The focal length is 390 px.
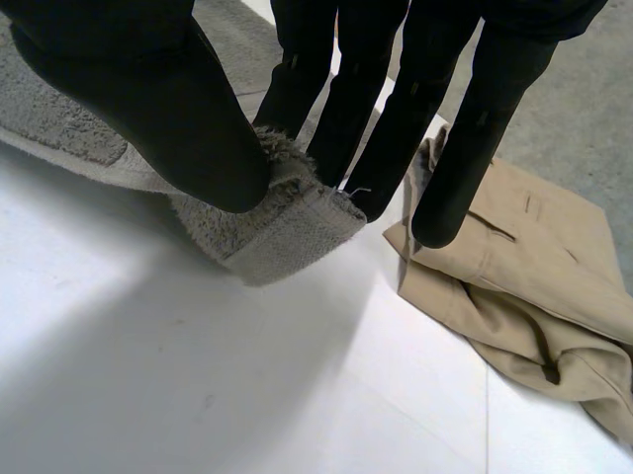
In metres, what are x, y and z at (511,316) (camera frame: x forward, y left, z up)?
(0.240, -0.123, -0.051)

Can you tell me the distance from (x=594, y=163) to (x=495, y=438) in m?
0.52

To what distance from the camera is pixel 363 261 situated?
0.765ft

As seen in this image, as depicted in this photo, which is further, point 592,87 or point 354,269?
point 592,87

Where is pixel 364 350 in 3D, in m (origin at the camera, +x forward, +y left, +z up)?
(0.195, -0.026, -0.058)

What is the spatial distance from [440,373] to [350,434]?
0.07 m

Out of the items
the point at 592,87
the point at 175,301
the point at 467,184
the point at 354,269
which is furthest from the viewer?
the point at 592,87

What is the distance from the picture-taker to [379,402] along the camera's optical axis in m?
0.18

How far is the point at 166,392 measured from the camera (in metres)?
0.14

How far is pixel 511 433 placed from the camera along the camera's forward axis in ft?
0.70

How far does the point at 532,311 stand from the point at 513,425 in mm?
67

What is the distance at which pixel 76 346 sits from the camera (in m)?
0.14

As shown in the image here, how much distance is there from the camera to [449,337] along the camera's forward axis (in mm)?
231

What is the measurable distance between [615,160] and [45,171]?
0.68 m

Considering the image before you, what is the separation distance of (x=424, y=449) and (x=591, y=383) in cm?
12.4

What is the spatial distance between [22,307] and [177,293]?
0.175 ft

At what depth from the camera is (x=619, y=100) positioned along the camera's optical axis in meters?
0.52

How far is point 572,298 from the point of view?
224 mm

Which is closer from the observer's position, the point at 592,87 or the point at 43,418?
the point at 43,418

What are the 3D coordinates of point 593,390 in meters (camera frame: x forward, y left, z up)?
(0.231, -0.168, -0.094)

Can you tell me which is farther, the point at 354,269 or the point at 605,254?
the point at 605,254

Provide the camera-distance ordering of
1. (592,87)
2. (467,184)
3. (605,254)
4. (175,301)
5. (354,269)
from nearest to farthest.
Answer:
(467,184) → (175,301) → (354,269) → (605,254) → (592,87)

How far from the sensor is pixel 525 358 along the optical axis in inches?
9.53
